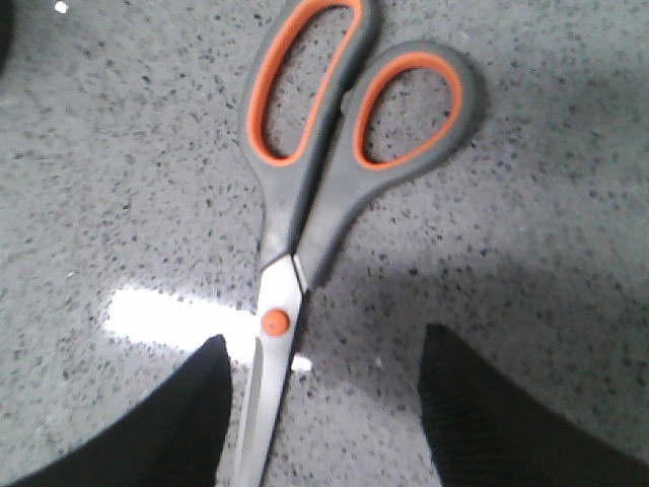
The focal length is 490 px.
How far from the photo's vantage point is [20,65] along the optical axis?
0.206m

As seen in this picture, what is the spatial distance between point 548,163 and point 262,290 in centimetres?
10.8

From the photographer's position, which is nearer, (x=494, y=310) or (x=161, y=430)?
(x=161, y=430)

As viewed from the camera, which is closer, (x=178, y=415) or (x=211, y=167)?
(x=178, y=415)

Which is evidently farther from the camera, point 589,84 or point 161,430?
point 589,84

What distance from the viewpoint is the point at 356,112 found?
0.170 m

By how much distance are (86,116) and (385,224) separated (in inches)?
4.99

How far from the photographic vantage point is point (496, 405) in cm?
8.0

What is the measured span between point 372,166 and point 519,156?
5.1cm

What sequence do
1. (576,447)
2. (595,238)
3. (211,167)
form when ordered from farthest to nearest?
1. (211,167)
2. (595,238)
3. (576,447)

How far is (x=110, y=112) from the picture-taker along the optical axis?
0.198 meters

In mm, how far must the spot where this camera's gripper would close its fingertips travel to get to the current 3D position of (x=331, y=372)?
65

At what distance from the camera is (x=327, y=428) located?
0.586ft

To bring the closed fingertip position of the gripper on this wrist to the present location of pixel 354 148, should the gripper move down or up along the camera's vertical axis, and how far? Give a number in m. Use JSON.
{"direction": "up", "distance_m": 0.061}

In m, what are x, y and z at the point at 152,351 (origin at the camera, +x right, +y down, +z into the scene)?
(-0.067, 0.045, 0.190)

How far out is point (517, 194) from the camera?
171 millimetres

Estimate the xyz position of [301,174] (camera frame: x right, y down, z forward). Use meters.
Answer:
(-0.009, -0.020, 0.172)

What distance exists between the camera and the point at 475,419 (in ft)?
0.266

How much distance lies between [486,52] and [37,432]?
0.727ft

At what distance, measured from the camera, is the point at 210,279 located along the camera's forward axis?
0.188m

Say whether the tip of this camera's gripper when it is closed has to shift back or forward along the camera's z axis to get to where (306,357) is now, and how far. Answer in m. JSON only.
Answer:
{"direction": "forward", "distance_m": 0.064}

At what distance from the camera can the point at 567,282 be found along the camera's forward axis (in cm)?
16.7

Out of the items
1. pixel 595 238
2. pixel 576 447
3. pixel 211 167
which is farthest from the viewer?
pixel 211 167

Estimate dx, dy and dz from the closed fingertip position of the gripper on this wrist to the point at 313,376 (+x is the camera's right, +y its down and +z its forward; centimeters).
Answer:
(-0.6, 2.0, 6.3)

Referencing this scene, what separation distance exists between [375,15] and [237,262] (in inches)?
4.01

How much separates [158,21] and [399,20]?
0.094 meters

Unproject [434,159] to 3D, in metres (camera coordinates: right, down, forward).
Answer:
(0.035, -0.024, 0.165)
